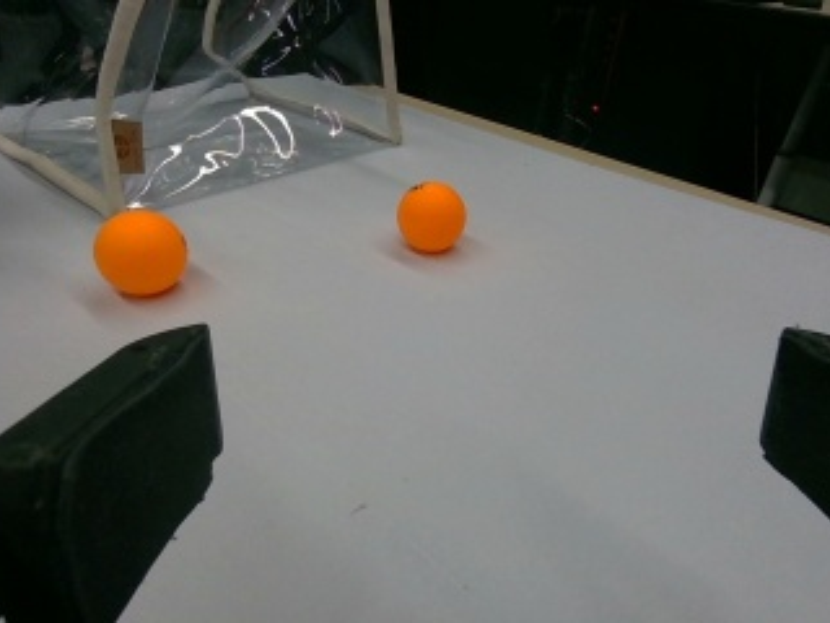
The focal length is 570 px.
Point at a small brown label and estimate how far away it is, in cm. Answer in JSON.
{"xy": [125, 128], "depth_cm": 33.4}
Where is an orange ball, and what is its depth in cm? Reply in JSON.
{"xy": [138, 250], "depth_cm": 25.2}
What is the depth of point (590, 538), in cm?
18.3
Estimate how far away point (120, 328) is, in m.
0.252
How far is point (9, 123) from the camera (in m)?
0.449
